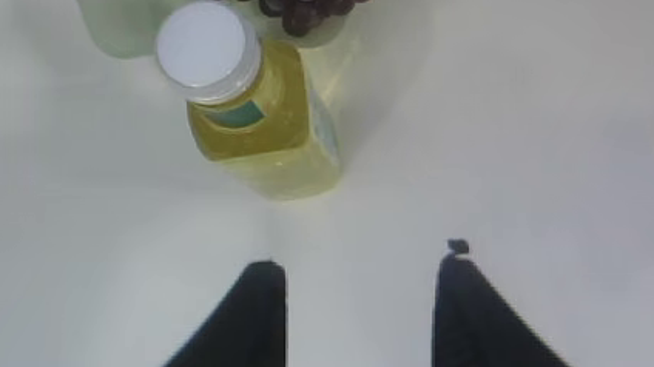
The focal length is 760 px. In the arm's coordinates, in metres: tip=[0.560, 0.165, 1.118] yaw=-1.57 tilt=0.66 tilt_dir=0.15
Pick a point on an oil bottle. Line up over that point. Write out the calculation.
Oil bottle: pixel (255, 107)
Spot straight below the gripper: (418, 336)
Error right in the picture ≈ -0.067 m
Error up in the picture ≈ 0.098 m
Picture right, in the arm's axes = (cos(yaw), sin(yaw)) = (cos(-1.57), sin(-1.57)) = (0.001, -1.000)
Picture up, in the arm's axes = (-sin(yaw), cos(yaw)) = (1.000, 0.001)
Move = error right · picture right + error up · picture up = -0.067 · (0.001, -1.000) + 0.098 · (1.000, 0.001) = (0.098, 0.067) m
New position = tip + move = (0.560, 0.165) + (0.098, 0.067) = (0.658, 0.232) m
Distance to move = √(0.098² + 0.067²) = 0.119 m
Lined up to begin with (within 0.02 m)? 0.119 ≥ 0.02, so no
